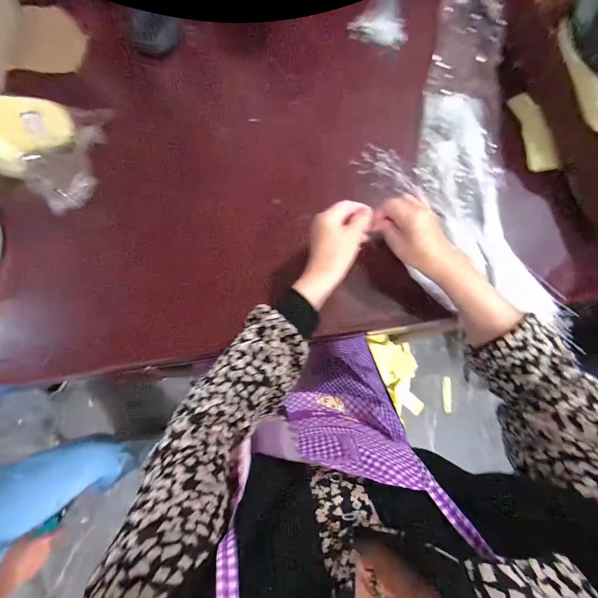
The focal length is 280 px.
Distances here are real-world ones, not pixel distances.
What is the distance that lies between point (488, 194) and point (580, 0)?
0.904 ft

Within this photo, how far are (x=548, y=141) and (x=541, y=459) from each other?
1.705 feet

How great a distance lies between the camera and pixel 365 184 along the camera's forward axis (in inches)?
19.09

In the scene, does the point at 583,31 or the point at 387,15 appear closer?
the point at 583,31

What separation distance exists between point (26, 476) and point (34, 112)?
0.798 m

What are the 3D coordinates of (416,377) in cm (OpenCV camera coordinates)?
(48.9, 32.6, 116.4)

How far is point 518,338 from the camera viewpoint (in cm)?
32.3

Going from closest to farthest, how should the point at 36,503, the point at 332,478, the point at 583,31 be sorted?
1. the point at 332,478
2. the point at 583,31
3. the point at 36,503

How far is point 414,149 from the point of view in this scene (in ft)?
1.646

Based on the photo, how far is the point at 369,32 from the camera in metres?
0.563

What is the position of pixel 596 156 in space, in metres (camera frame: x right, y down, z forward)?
(0.453, -0.216, 0.425)

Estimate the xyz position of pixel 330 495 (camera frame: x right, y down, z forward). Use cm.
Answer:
(2.7, 16.5, 23.6)

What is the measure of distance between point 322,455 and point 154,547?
0.529ft

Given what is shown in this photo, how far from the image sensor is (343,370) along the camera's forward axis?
59.2 centimetres

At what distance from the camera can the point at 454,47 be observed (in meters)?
0.552

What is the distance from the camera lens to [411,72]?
0.546m

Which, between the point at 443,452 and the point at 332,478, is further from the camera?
the point at 443,452

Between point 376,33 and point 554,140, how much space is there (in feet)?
1.285

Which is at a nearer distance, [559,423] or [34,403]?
[559,423]

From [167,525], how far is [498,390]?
37.1 cm

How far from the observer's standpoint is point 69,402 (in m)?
1.112

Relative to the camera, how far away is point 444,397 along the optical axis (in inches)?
44.12

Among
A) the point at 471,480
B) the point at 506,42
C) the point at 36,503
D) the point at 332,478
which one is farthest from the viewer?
the point at 36,503
